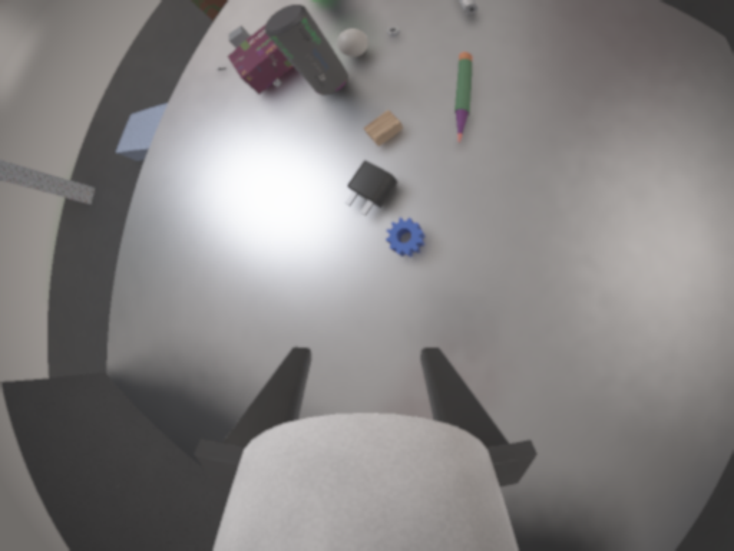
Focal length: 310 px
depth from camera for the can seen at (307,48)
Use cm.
27.3
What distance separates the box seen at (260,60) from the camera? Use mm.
356
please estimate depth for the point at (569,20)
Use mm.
263
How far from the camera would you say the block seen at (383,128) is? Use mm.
318
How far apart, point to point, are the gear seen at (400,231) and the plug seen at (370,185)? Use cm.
5.7
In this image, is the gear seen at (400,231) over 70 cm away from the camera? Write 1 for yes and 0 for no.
0
